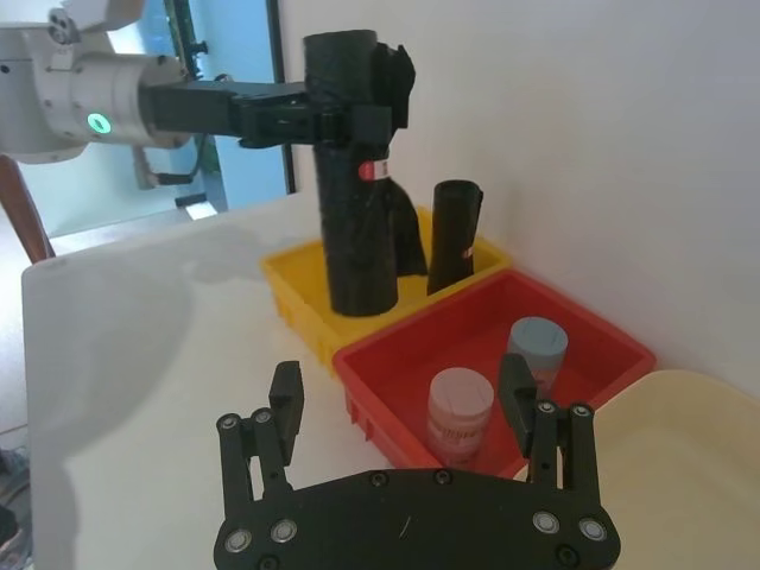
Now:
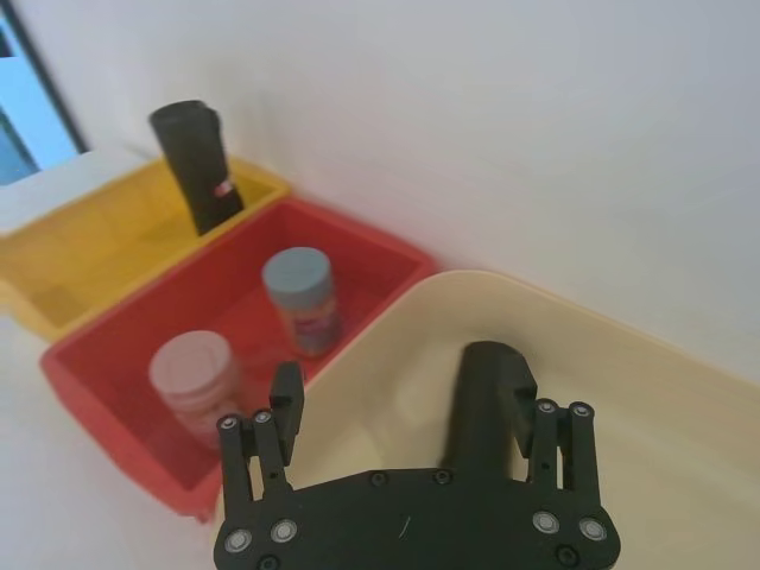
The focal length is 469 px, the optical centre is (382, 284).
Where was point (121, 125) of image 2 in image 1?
hidden
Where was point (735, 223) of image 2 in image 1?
out of view
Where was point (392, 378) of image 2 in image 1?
[602, 448]
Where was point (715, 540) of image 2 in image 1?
out of view
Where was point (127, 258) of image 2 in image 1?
hidden
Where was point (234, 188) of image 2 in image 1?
[472, 253]
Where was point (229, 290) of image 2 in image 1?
[451, 336]
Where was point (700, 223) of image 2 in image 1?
out of view
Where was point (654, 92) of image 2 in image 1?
out of view
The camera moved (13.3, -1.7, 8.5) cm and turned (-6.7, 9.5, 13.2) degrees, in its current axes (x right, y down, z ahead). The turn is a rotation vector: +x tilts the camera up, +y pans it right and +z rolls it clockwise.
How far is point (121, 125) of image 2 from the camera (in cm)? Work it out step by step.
Same point in image 1: hidden, so can't triangulate
Depth: about 67.7 cm
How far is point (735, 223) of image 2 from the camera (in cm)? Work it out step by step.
Same point in image 1: out of view, so can't triangulate
Depth: about 23.2 cm
